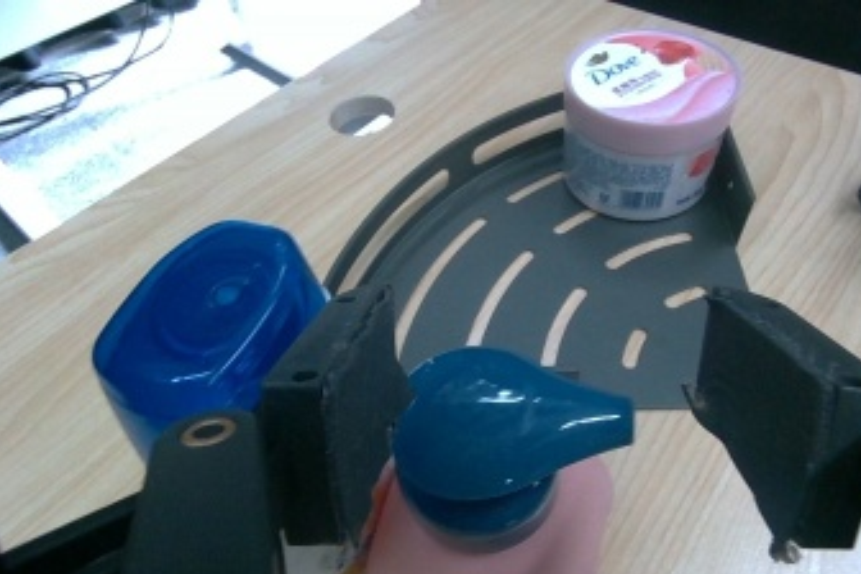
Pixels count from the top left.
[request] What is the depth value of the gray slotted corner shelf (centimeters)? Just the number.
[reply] 33.0
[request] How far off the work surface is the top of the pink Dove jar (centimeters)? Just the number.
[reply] 7.2
